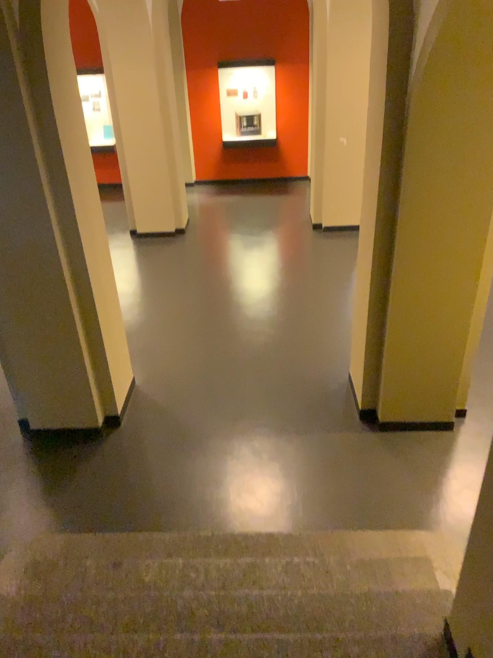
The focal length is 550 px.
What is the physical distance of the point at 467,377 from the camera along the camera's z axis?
13.0ft

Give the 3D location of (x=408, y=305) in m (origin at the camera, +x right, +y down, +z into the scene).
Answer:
(1.07, -0.10, 3.60)

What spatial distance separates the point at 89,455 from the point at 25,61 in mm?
2685

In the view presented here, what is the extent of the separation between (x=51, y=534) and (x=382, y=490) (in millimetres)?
2184

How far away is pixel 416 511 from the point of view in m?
3.53

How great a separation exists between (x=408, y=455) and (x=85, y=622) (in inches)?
96.6

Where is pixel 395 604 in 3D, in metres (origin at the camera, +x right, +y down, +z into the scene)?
(0.70, 1.31, 2.55)

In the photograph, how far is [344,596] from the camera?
8.61ft

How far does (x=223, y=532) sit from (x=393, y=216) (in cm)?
227

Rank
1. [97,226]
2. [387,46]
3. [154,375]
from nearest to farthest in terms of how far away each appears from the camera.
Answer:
[387,46]
[97,226]
[154,375]

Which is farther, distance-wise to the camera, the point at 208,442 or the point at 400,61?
the point at 208,442

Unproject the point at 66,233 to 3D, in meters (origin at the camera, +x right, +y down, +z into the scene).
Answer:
(-1.15, -0.57, 3.54)

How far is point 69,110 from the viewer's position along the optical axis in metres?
3.32

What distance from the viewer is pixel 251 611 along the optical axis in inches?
99.5

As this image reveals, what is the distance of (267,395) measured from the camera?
4.68 m

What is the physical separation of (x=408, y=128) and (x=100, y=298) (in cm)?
237

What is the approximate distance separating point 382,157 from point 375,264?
711mm

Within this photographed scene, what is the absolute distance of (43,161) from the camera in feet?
10.8

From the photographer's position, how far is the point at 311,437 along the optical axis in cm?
420

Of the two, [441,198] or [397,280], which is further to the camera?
[397,280]

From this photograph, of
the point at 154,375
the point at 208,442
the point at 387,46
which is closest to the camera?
the point at 387,46

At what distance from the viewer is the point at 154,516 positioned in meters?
3.58

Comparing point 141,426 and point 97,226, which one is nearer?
point 97,226
